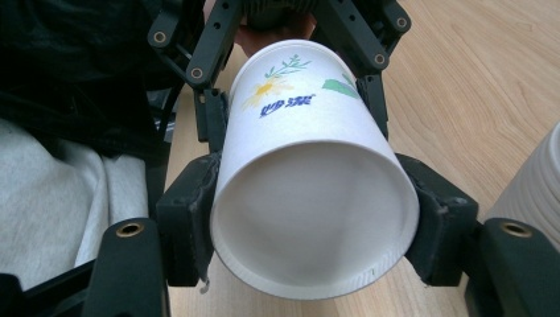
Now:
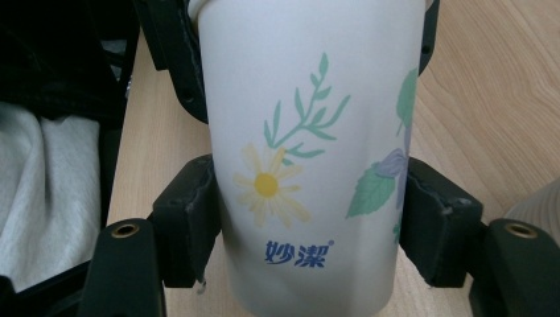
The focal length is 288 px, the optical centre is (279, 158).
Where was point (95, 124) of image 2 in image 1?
[142, 162]
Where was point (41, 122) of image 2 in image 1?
[103, 159]
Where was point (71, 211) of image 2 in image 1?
hidden
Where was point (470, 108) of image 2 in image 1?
[449, 143]
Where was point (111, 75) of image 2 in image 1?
[152, 123]
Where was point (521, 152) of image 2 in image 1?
[490, 176]
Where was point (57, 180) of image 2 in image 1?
[116, 205]
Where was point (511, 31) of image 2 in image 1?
[480, 82]
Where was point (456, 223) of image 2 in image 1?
on the gripper
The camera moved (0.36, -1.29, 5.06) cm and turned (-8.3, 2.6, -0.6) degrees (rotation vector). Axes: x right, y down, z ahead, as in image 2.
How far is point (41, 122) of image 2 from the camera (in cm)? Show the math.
In image 1: (103, 159)
Lens distortion: small
Corrected for the turn = (103, 159) rotated by (8.3, -2.6, 0.6) degrees = (83, 114)
Parallax in x = 83 - 41 = 42 px
Pixels from centre = 83 - 279 = -196 px
Depth = (focal length * move right - pixels from centre * move ahead) / parallax = (288 * 0.36 - (-196) * 5.06) / 42 = (103.68 - (-991.76)) / 42 = 1095.44 / 42 = 26.1 cm
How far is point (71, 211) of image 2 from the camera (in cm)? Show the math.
In image 1: hidden, so can't triangulate
Estimated depth: about 21.1 cm
